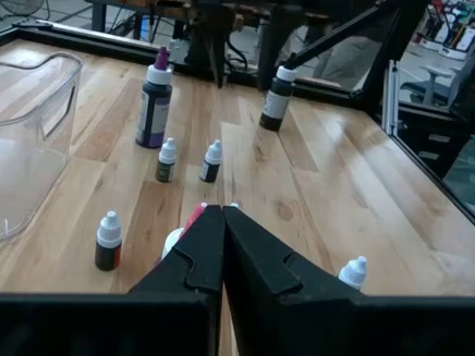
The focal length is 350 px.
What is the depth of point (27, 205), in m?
0.305
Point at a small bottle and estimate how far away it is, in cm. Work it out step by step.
Pixel: (280, 93)
Endpoints: (268, 128), (286, 69)
Span in pixels = sqrt((286 - 268)**2 + (128 - 69)**2) = 62 px
True span ~ 9.2 cm
Depth = focal length * true span / span in pixels = 350 * 9.2 / 62 = 51.9 cm
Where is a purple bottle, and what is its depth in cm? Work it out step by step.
Pixel: (156, 94)
Endpoints: (148, 147), (163, 47)
Span in pixels = sqrt((163 - 148)**2 + (147 - 47)**2) = 101 px
True span ~ 11.8 cm
Depth = focal length * true span / span in pixels = 350 * 11.8 / 101 = 40.9 cm
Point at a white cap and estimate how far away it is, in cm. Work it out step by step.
Pixel: (110, 224)
Endpoints: (109, 211), (109, 247)
Span in pixels = 247 - 211 = 36 px
True span ~ 2.6 cm
Depth = focal length * true span / span in pixels = 350 * 2.6 / 36 = 25.3 cm
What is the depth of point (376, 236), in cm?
36.6
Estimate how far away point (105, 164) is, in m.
0.381
